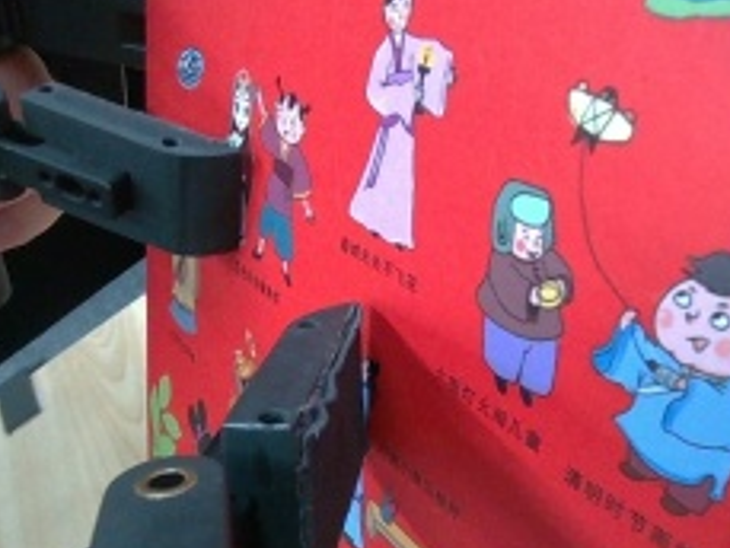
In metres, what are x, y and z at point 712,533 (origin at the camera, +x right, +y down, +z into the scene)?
(0.029, 0.022, 0.053)

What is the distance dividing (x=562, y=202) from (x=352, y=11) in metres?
0.04

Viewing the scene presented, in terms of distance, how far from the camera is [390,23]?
3.32 inches

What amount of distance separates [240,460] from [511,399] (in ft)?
0.09

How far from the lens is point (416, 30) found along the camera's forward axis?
80 millimetres

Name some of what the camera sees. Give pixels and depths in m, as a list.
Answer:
- cover (683, 170): 0.053 m

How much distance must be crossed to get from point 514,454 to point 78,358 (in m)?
0.39

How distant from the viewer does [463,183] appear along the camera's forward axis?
76 millimetres

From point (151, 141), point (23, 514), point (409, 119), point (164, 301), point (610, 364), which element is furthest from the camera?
point (23, 514)

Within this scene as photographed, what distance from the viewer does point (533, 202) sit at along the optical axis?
67 mm

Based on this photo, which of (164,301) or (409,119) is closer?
(409,119)

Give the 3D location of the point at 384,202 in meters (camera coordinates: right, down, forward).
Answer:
(0.003, -0.009, 0.089)

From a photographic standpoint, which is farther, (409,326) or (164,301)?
(164,301)

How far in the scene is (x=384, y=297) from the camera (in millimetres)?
91

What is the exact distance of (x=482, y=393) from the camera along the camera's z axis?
0.07m

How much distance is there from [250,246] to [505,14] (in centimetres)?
7.7

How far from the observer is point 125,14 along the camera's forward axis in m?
0.18

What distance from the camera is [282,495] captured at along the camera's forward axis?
0.07 meters
